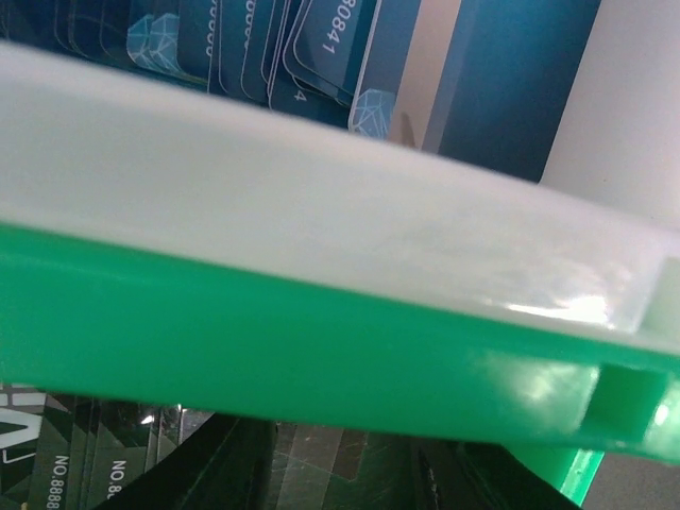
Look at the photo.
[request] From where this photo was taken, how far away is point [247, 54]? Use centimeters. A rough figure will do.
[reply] 9 cm.
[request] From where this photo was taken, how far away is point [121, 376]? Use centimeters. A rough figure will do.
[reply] 3 cm.
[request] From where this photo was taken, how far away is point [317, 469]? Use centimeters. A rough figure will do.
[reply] 12 cm.
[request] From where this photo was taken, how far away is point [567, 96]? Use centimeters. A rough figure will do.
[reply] 11 cm.
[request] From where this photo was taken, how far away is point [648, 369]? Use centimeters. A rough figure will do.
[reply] 4 cm.
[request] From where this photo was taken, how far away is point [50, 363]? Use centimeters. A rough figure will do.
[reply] 3 cm.
